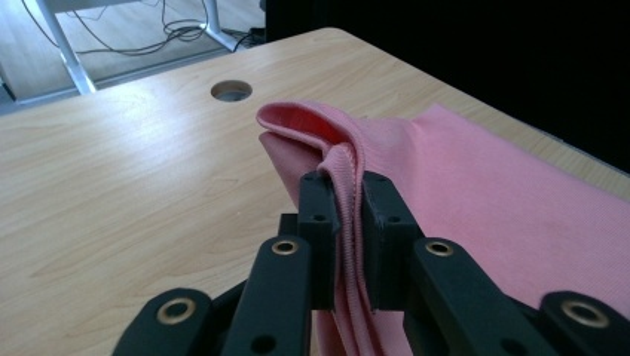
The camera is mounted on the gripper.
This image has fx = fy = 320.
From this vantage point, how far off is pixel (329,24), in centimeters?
Around 142.4 centimeters.

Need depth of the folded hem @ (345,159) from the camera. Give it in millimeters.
Around 115 millimeters.

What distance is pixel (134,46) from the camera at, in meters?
Around 1.741 meters.

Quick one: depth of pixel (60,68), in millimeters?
Around 1529 millimeters.

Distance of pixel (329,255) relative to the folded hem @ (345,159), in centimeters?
Around 4.4 centimeters.

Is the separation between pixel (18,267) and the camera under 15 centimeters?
No.

